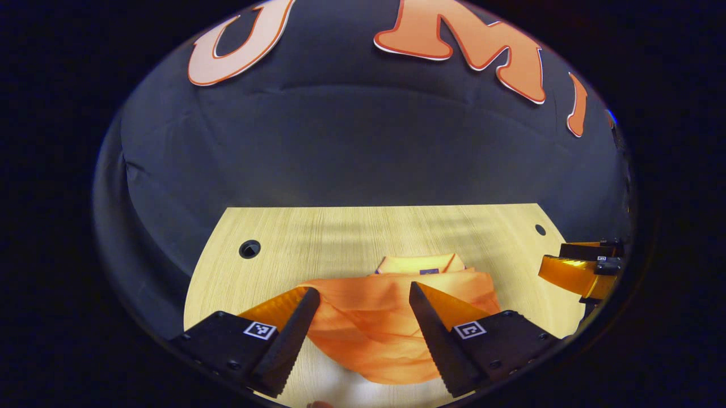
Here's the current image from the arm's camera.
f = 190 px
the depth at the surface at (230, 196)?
16.2 in
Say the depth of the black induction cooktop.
I can't tell, because I don't see any black induction cooktop.
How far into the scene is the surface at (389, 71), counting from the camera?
7.9 in
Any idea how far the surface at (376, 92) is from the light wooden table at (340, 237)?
13.7 in
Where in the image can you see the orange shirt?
(374, 323)
